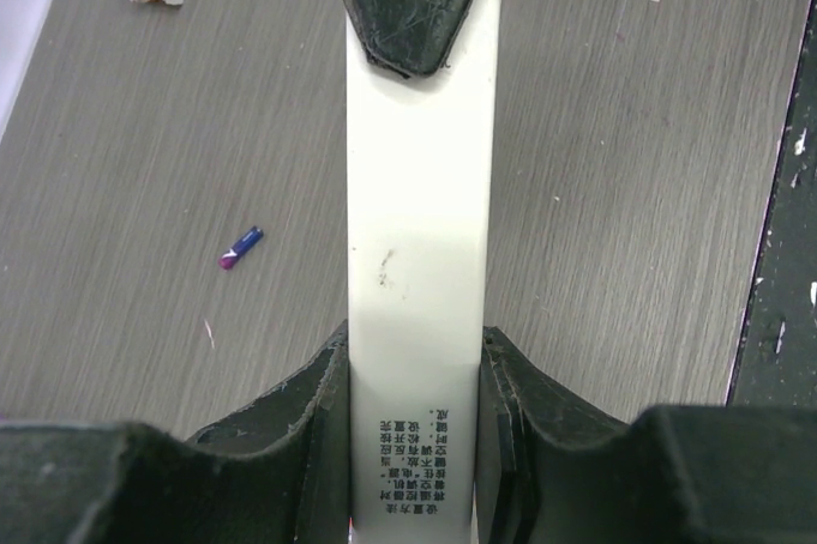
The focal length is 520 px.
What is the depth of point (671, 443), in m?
0.039
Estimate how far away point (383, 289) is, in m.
0.106
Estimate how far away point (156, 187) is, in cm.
46.5
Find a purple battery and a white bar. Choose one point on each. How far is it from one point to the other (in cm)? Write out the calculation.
Purple battery: pixel (254, 233), depth ≈ 41.8 cm
White bar: pixel (420, 121), depth ≈ 9.9 cm
Difference in the image plane ≈ 14.1 cm
Depth difference = 41.8 − 9.9 = 31.9 cm
Distance = √(difference in the image plane² + depth difference²) = √(14.1² + 31.9²) = 34.9 cm
